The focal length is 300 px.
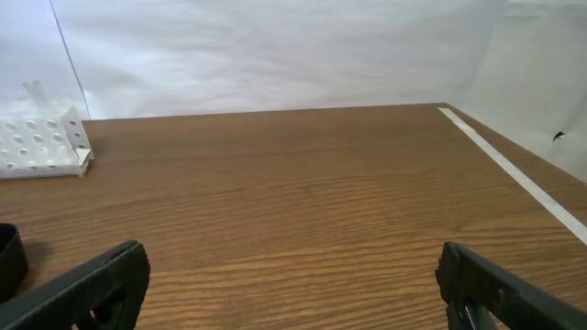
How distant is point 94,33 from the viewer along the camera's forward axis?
19.18 inches

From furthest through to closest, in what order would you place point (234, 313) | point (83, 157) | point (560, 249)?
point (83, 157)
point (560, 249)
point (234, 313)

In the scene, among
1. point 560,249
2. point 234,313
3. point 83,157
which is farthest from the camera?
point 83,157

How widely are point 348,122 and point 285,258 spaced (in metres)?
0.36

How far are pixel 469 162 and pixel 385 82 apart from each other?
10.14 inches

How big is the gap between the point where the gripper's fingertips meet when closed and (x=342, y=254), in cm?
23.3

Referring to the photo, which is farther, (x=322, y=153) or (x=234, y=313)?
(x=322, y=153)

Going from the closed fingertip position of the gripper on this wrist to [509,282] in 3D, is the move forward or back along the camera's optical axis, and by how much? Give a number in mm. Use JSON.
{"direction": "back", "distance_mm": 30}

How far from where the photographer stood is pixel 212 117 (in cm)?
58.8

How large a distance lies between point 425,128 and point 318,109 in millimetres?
218

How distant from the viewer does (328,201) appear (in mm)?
389

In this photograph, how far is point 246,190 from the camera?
15.85 inches

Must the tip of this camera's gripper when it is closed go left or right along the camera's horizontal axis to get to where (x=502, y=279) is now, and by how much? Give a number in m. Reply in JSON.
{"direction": "right", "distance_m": 0.048}

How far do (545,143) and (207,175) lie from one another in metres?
0.72

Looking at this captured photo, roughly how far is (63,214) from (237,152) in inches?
9.33

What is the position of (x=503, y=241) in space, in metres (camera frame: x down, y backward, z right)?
(0.085, -0.342, 0.242)

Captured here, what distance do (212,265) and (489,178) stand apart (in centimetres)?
41.7

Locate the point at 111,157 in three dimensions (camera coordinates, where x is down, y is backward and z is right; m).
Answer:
(-0.017, -0.457, -0.280)

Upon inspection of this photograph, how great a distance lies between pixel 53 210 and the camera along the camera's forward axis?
0.35m

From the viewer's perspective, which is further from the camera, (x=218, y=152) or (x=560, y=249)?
(x=218, y=152)

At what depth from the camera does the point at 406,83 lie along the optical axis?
0.67 metres

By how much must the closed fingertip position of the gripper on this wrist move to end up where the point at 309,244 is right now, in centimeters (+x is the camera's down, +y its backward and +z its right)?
(5.4, -22.8, 1.7)

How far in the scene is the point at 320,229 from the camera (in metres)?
0.34

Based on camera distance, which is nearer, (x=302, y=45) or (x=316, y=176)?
(x=316, y=176)

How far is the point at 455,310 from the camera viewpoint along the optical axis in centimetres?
8.5

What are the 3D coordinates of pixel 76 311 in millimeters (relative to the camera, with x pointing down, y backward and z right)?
(33, -67, -49)

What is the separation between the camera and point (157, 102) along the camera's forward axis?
1.873ft
